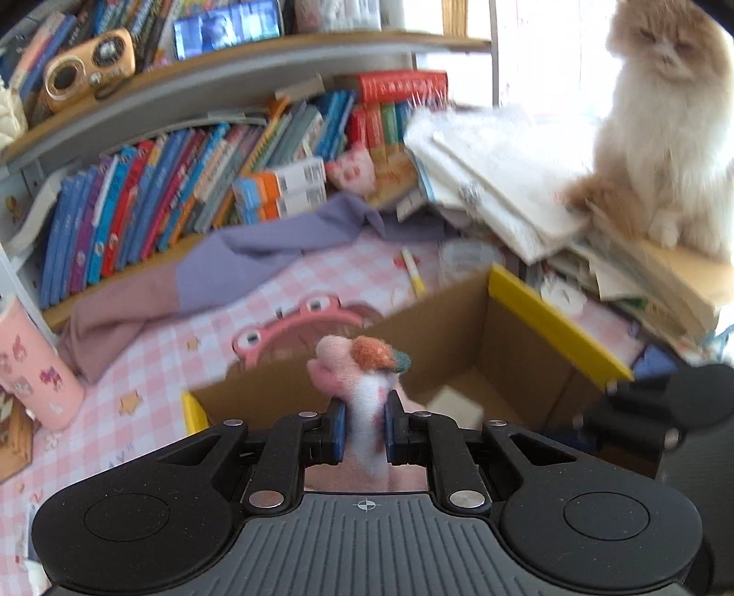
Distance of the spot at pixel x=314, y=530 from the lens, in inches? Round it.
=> 2 inches
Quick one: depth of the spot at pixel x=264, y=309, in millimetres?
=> 419 millimetres
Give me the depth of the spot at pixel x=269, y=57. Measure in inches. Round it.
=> 16 inches
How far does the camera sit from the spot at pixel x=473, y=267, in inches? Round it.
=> 17 inches
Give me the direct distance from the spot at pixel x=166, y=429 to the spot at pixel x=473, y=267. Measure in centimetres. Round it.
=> 41 centimetres
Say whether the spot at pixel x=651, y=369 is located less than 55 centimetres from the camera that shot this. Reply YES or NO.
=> YES
